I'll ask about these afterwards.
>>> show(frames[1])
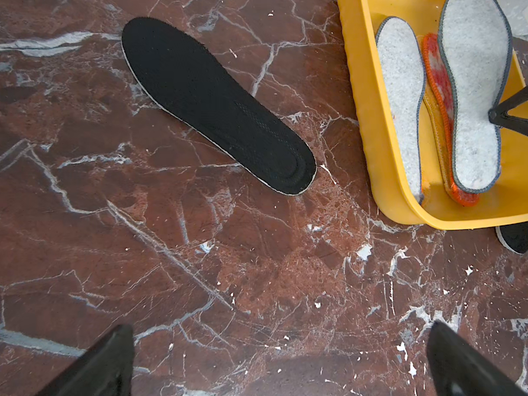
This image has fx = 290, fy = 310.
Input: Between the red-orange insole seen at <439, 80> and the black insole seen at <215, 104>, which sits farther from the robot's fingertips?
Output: the red-orange insole
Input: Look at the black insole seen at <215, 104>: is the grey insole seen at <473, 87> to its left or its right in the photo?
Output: right
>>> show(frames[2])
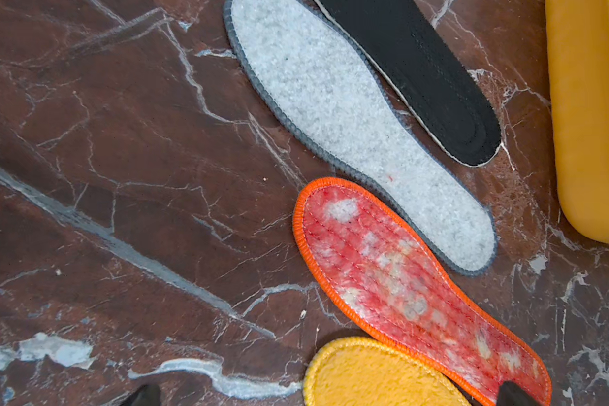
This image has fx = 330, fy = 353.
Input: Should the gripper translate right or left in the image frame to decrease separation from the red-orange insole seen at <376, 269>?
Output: right
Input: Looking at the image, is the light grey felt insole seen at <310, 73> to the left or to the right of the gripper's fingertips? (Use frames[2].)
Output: left
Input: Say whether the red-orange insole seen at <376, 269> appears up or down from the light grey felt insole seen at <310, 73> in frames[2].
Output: down
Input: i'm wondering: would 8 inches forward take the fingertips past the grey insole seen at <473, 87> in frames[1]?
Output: nope
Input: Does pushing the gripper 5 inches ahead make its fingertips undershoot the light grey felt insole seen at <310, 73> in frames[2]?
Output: yep
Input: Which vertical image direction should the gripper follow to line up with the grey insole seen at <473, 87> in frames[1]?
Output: up
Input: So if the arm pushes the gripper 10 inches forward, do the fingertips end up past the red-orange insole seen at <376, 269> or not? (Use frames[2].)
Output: yep
